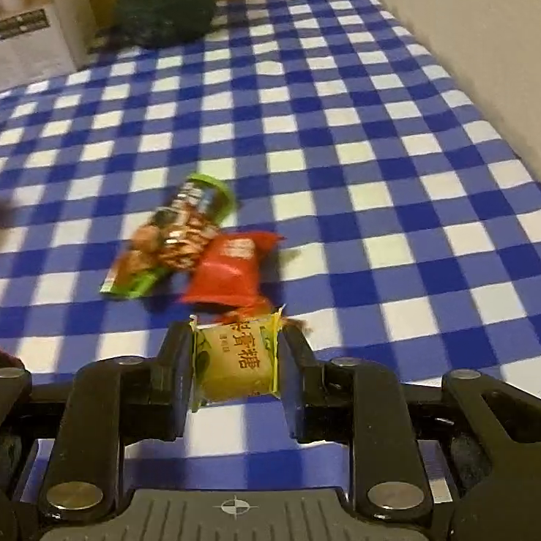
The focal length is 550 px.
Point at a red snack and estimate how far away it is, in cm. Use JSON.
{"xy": [225, 276], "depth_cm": 31.2}
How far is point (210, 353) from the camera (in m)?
0.140
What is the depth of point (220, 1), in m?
0.736
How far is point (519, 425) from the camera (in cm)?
7.4
